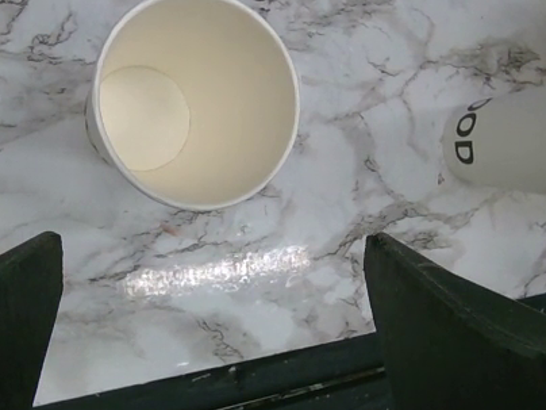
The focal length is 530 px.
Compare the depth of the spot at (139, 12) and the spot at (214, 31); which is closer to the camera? Should be the spot at (139, 12).
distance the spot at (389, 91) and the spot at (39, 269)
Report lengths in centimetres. Approximately 31.7 cm.
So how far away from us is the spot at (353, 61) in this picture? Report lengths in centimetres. Roughly 37.5 cm.
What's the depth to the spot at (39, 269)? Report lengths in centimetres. Its depth is about 12.8 cm.
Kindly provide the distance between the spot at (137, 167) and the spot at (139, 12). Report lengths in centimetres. Best guess: 12.8 cm.
